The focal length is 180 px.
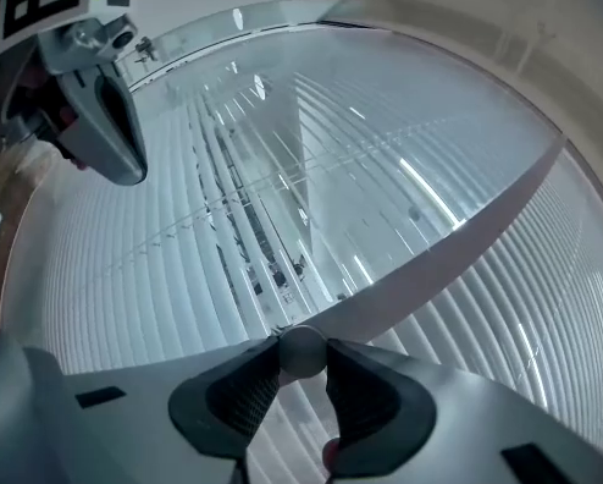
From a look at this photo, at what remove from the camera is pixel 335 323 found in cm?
11.7

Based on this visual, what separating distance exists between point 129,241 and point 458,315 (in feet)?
1.12

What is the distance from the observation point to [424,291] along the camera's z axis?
12.2cm

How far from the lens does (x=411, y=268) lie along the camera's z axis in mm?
129

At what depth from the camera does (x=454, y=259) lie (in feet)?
0.42

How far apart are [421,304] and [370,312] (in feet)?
0.14

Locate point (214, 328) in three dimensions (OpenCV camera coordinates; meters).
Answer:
(-0.070, 0.069, 0.131)

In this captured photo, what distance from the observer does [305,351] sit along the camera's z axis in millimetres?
106

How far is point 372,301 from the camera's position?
4.82 inches

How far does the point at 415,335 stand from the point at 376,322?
33mm

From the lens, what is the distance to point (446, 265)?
5.00 inches

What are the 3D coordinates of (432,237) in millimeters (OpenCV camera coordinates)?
(124, -4, 153)

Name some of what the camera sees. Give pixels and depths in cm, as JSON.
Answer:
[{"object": "small pale round knob", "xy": [302, 350], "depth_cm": 10.6}]

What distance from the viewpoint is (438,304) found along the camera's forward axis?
0.389 ft

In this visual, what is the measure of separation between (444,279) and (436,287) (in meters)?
0.01
